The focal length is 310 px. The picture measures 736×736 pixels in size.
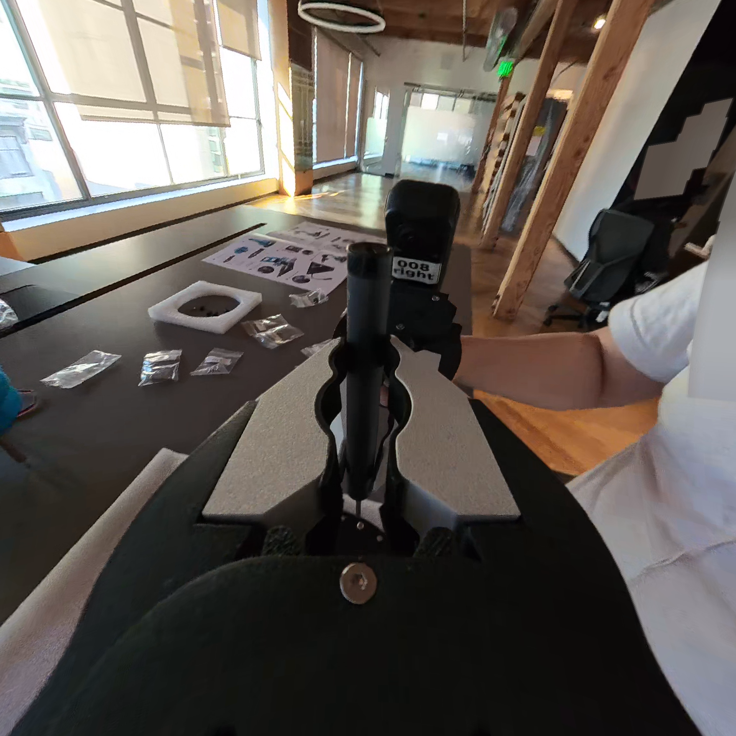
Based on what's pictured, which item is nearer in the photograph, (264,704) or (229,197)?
(264,704)

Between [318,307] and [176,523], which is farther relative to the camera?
[318,307]

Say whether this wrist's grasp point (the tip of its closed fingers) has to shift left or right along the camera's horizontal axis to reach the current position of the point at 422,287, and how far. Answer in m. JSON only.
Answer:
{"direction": "right", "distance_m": 0.045}

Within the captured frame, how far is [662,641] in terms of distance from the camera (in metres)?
0.193

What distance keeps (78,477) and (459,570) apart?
331 millimetres

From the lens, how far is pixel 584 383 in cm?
33.9

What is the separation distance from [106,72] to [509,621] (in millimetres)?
5095

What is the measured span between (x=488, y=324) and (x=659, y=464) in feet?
8.965

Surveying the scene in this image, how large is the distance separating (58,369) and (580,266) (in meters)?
3.298

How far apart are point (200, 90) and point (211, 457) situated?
19.555 ft

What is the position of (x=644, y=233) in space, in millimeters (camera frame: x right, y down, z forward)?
(1923, -937, 2147)

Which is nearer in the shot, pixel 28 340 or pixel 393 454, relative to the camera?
pixel 393 454

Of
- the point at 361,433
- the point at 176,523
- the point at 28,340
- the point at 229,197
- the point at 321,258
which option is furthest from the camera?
the point at 229,197

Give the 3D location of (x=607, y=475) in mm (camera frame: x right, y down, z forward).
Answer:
(217, 97, 280)

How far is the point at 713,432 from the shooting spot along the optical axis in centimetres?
20.4

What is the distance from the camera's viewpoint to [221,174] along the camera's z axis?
4947 millimetres

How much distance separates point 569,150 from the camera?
2121 millimetres

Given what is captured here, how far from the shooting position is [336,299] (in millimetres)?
560

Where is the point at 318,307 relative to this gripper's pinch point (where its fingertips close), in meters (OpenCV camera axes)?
(-0.084, -0.090, 0.377)

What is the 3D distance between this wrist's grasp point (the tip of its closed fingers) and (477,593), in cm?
11.7

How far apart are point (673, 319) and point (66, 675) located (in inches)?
16.39

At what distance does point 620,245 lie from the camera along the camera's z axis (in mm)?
2299

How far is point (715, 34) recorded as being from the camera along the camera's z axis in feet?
10.201

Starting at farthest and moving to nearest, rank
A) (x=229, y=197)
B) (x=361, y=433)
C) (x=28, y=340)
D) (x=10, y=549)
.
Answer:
(x=229, y=197) > (x=28, y=340) > (x=10, y=549) > (x=361, y=433)

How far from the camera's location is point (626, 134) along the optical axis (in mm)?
4084

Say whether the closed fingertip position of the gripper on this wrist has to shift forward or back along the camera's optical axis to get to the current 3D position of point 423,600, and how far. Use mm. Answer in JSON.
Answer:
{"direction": "back", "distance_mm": 105}

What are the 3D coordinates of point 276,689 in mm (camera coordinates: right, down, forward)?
(-12, 42, 40)
